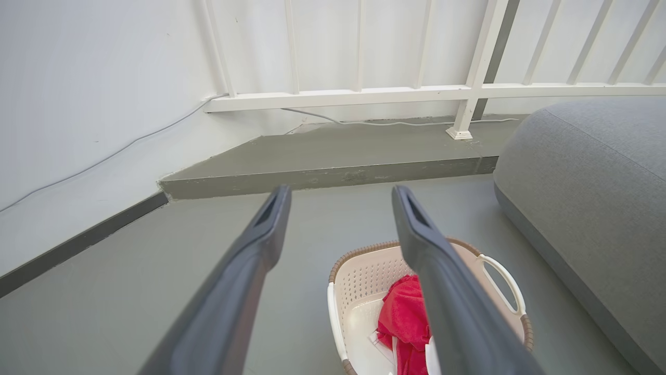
> Estimate the camera's range to the basket at pixel (364, 276). (Unit: centimeters)
49.5 centimetres
> Say the depth of pixel (585, 30). (Unit: centimeters)
78.3 centimetres
> Compute the depth of pixel (218, 80) in camera coordinates. (Unit: centimeters)
74.9 centimetres
> Can you tell how far pixel (500, 104) is from the camera? (Unit: centimeters)
107.6 centimetres
